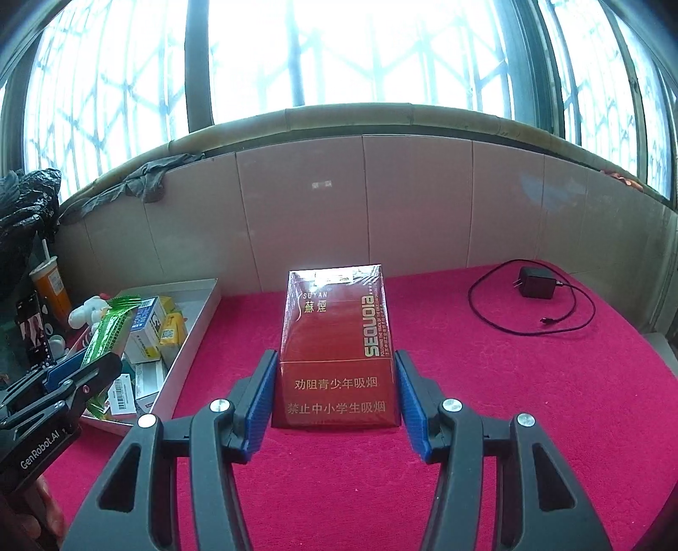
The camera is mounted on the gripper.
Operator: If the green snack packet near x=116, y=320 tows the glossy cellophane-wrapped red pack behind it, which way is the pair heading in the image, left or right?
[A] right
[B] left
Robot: [B] left
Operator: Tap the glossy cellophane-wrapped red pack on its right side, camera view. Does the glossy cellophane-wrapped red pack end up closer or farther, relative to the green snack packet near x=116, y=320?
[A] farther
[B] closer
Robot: [B] closer
